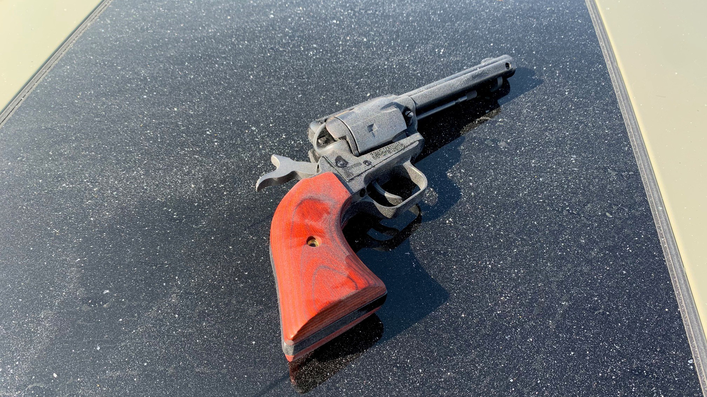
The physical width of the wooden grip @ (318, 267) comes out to 5 centimeters.
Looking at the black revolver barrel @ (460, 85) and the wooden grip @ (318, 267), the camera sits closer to the wooden grip.
